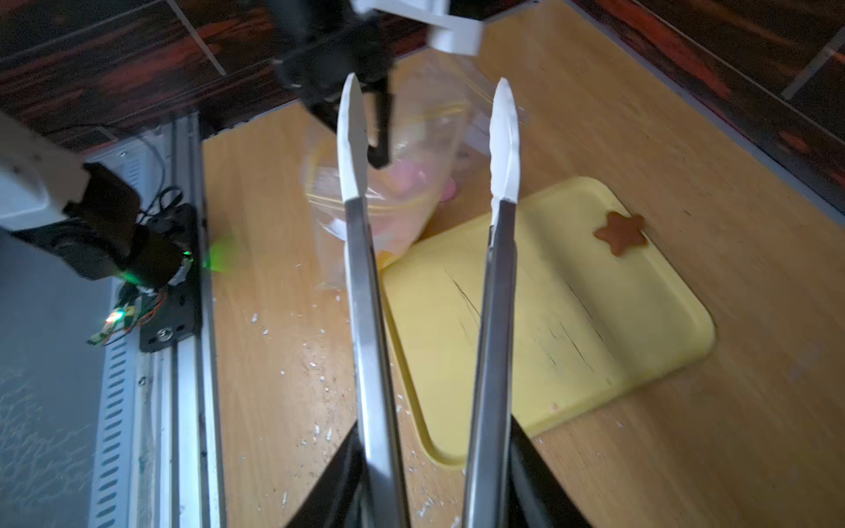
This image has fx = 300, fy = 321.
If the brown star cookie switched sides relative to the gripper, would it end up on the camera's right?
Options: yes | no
no

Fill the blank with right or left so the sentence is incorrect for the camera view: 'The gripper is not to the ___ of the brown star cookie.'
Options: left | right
left

